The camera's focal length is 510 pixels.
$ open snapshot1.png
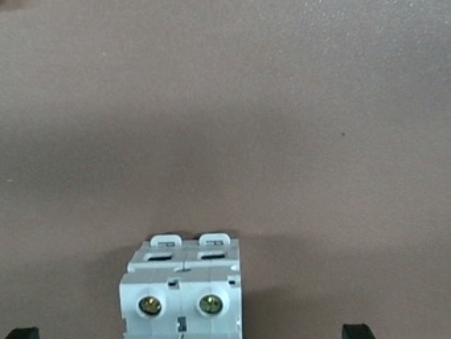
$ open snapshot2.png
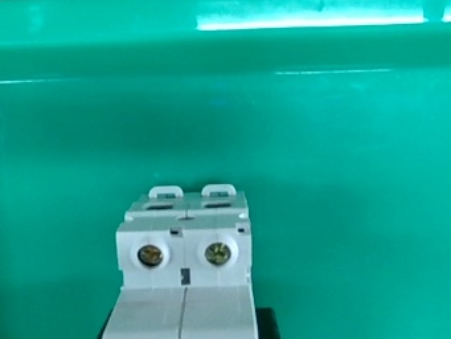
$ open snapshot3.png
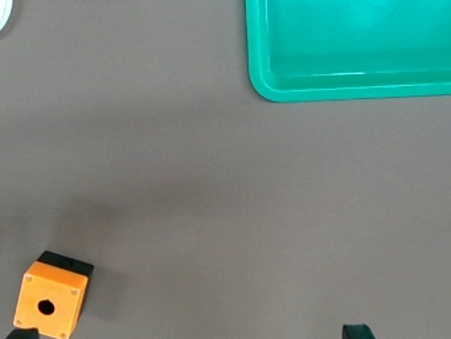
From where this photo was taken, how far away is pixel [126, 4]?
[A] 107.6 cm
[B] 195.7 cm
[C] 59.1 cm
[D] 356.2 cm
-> C
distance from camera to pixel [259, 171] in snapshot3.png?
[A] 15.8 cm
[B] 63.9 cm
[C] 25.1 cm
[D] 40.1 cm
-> B
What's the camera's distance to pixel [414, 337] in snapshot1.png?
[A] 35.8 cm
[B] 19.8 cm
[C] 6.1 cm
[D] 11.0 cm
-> B
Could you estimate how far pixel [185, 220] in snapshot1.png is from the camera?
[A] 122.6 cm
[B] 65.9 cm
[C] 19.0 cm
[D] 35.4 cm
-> C
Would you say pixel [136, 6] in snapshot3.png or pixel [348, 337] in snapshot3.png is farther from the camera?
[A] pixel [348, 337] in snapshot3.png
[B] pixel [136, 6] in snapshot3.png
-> B
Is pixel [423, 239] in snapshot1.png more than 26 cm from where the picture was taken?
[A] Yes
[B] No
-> B
